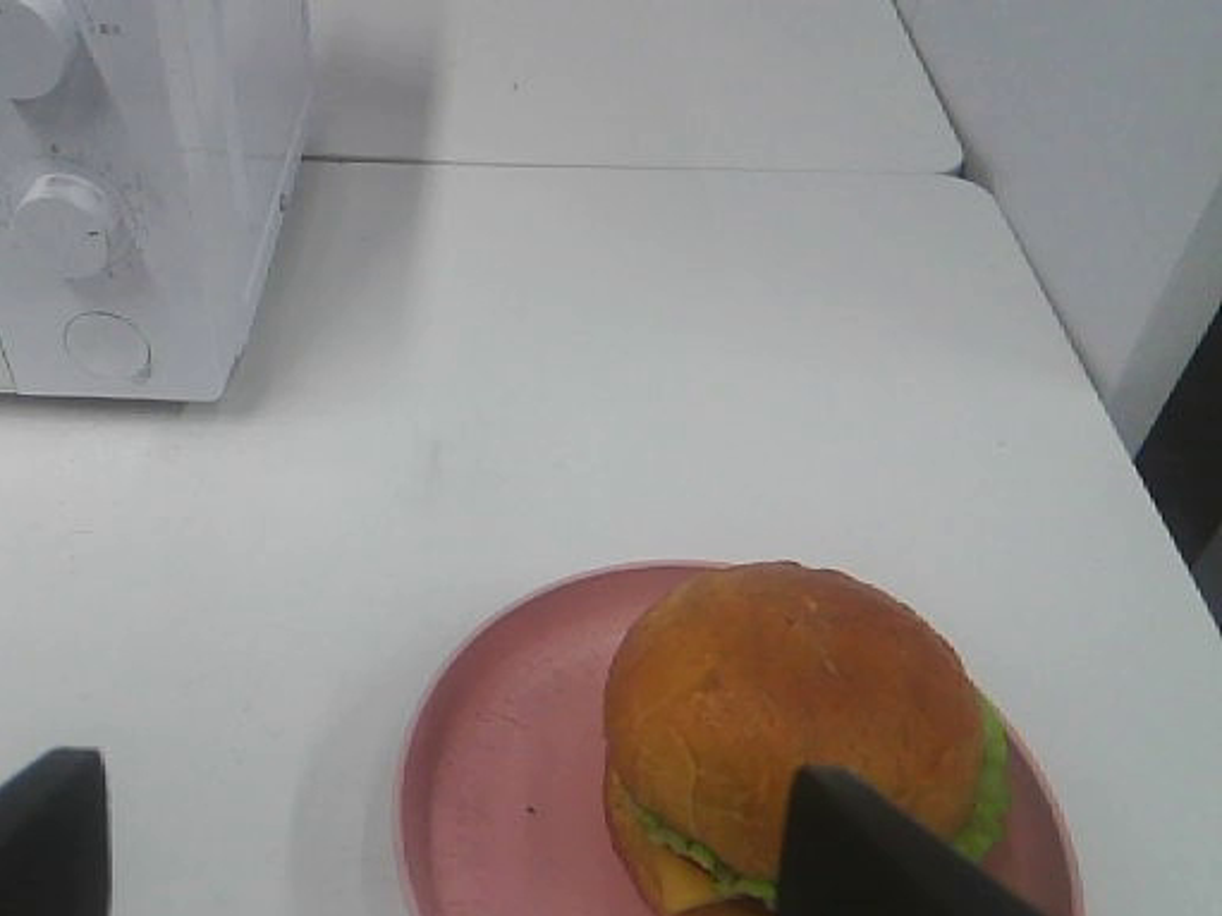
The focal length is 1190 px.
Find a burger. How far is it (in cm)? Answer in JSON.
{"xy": [792, 716], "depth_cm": 30.1}
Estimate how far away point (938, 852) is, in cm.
10.2
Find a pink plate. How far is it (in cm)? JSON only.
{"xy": [505, 862], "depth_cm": 38.1}
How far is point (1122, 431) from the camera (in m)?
0.574
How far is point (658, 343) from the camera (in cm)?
57.8
